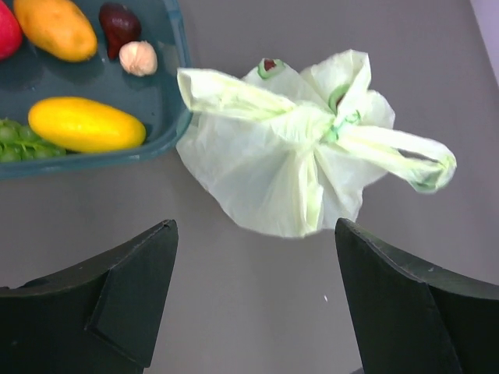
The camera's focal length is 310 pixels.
Calculate the distance from the yellow mango located at (76,124) to the plastic bag located at (286,146).

Around 232 millimetres.

Width of the garlic bulb please.

Around 46 millimetres.

distance camera the yellow mango located at (76,124)

Around 331 millimetres.

